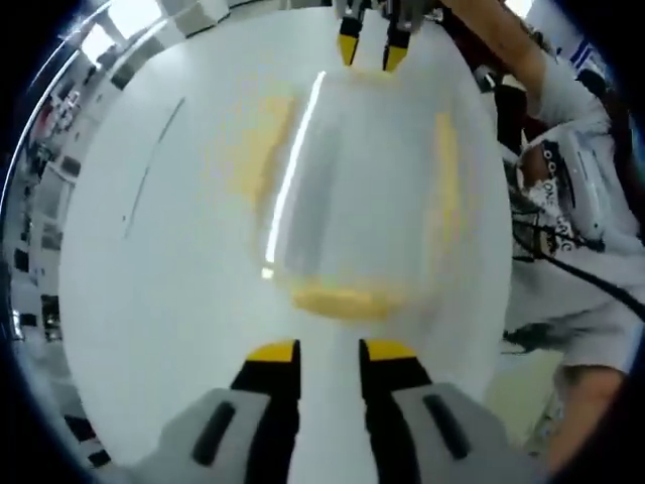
Input: Checking: how far is the point at column 172, row 376 from my camera right now? Use m. Reply in plain English.
Output: About 0.196 metres.
Input: Looking at this photo, what's the depth of the point at column 447, row 374? Use m. Reply in plain English.
Output: Estimated at 0.181 metres.
Input: Distance from camera: which is greater, the point at column 463, row 352 or the point at column 288, row 126? Reply in plain English.
Output: The point at column 288, row 126 is more distant.
Input: Tell me how far into the scene the point at column 312, row 148 sits, measured from the camera. Use m. Reply in plain English.
Output: 0.234 metres from the camera.
Input: How far does the point at column 447, row 374 sit from the point at column 463, row 352? Use m. Reply in plain English.
Output: ~0.031 metres
Input: I'm wondering how far the point at column 288, row 126 is from the point at column 312, row 148. Use m. Reply in plain English.
Output: Approximately 0.051 metres.
Input: Is the point at column 426, row 80 out past 0.49 metres from the camera? Yes or no?
Output: No
Input: Looking at this photo, what's the depth of the point at column 354, row 161? Use m. Reply in plain English.
Output: Approximately 0.228 metres.
